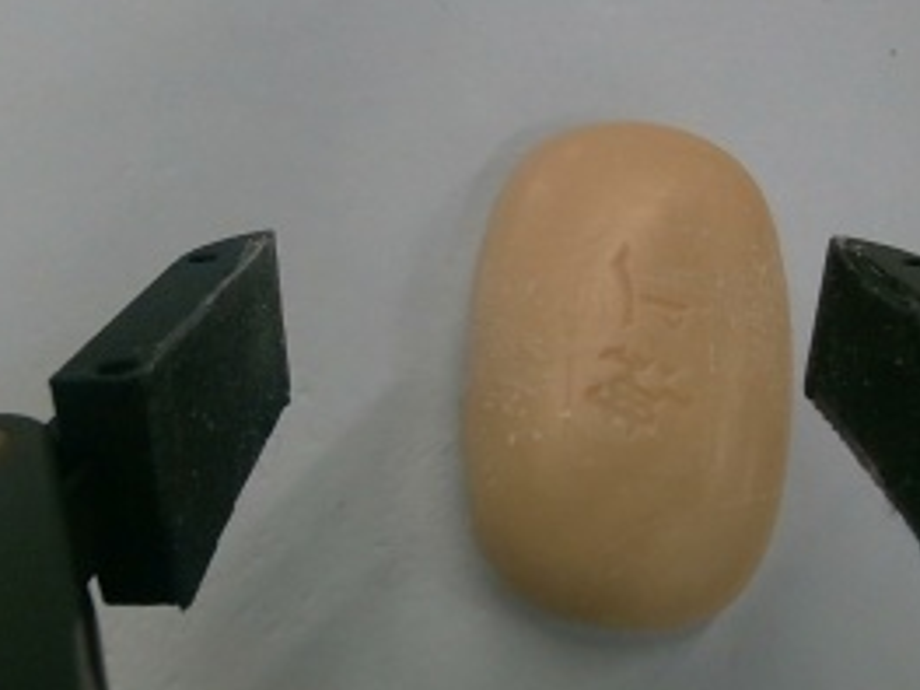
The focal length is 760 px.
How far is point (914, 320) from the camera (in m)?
0.083
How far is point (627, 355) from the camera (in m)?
0.128
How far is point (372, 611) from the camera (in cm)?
13.8
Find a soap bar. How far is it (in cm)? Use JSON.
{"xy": [627, 397], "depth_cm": 12.6}
